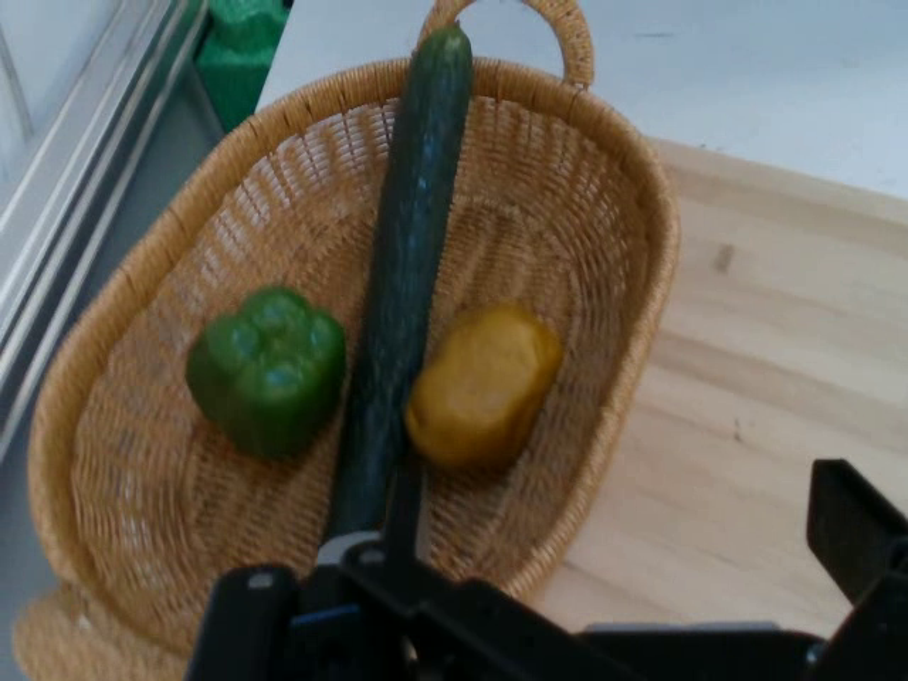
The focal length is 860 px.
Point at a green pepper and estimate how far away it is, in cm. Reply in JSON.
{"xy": [266, 368], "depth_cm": 38.7}
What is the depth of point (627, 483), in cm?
43.2
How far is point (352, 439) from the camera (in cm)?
41.4
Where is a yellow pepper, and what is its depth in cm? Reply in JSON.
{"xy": [477, 397], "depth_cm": 39.8}
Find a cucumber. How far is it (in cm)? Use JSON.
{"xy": [430, 121], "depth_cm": 46.2}
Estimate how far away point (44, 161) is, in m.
0.67
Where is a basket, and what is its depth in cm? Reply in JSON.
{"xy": [562, 226], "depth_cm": 50.9}
